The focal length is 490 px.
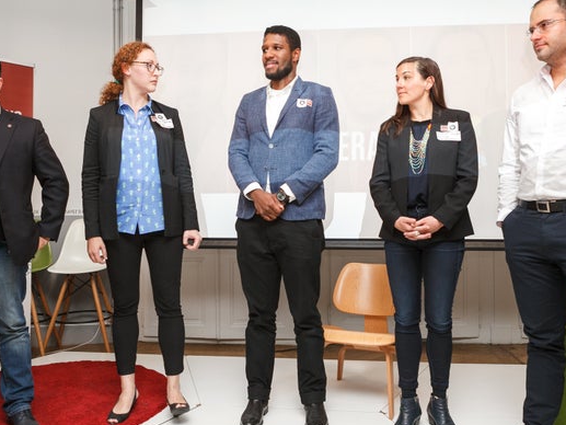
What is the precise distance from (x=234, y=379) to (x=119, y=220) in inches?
48.3

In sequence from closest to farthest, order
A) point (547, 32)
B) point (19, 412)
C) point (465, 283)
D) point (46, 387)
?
point (547, 32), point (19, 412), point (46, 387), point (465, 283)

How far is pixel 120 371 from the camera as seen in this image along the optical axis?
7.07 ft

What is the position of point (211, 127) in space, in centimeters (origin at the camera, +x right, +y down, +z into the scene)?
(-46, -55, 323)

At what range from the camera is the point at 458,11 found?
9.98 feet

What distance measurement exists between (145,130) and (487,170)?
207 centimetres

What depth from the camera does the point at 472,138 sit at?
2008 millimetres

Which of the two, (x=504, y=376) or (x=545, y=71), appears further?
(x=504, y=376)

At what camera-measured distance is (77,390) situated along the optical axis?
8.34 ft

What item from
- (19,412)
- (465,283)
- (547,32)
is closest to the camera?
(547,32)

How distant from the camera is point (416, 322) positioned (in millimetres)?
2038

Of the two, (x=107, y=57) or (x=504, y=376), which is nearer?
(x=504, y=376)

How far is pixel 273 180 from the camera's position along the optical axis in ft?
6.78

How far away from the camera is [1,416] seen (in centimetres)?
220

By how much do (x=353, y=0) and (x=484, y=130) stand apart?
116 centimetres

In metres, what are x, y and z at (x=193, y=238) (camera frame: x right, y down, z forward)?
(-0.39, 0.11, 2.17)

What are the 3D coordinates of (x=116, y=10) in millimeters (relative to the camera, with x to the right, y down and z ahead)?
(-1337, -1623, 3967)

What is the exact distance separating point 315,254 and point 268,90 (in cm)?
75

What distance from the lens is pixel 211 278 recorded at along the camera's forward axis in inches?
149

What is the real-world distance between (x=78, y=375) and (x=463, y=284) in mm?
2660

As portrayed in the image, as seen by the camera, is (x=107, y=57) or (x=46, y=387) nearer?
(x=46, y=387)

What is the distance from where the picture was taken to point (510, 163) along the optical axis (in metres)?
1.96

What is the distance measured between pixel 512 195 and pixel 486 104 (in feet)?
4.32
